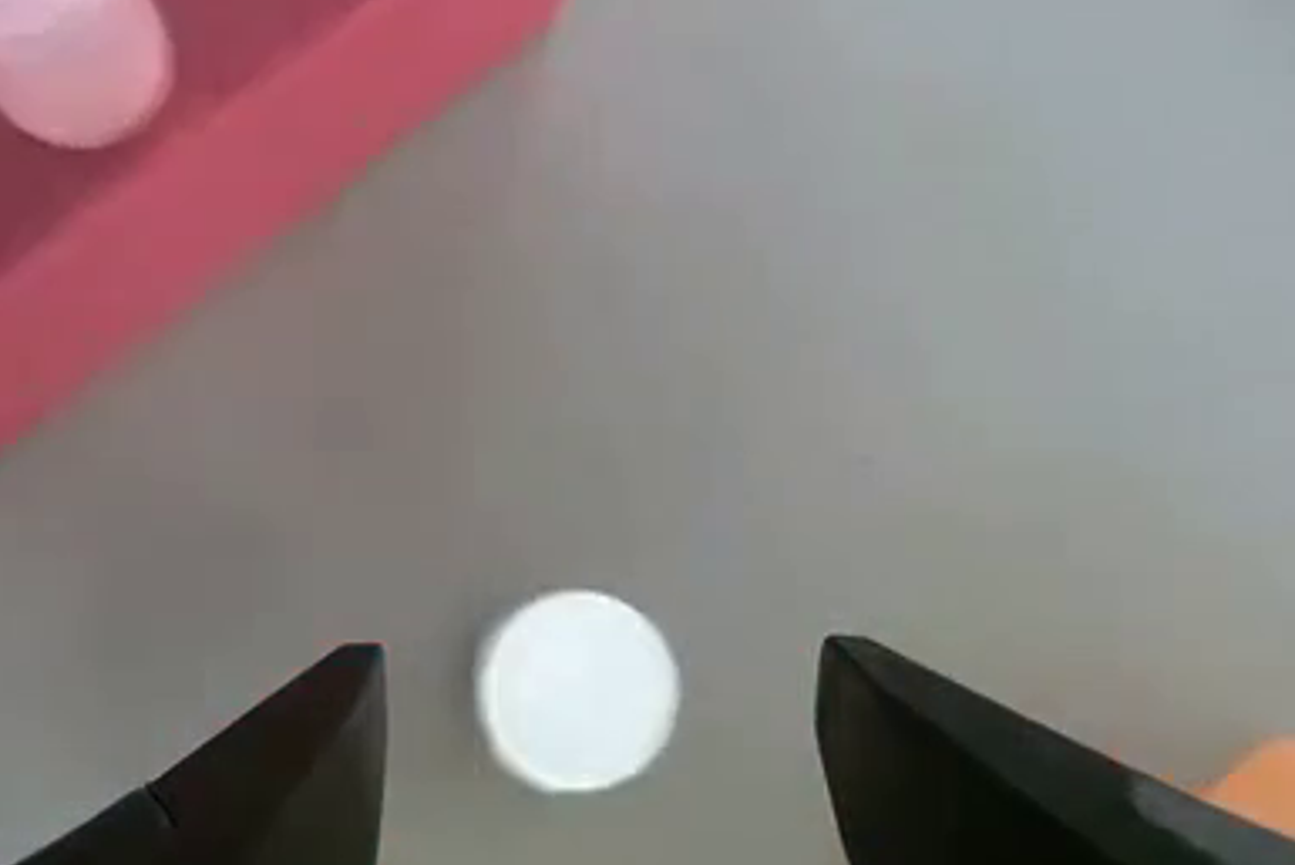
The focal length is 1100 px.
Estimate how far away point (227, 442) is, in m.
0.202
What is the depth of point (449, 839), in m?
0.200
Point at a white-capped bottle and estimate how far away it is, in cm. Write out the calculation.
Pixel: (580, 695)
Endpoints: (475, 691), (677, 691)
Size in the image = 677 − 475 = 202 px
Actual size ≈ 3.8 cm
Depth = focal length × actual size ÷ size in the image = 1100 × 3.8 ÷ 202 = 20.7 cm
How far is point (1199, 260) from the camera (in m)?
0.219
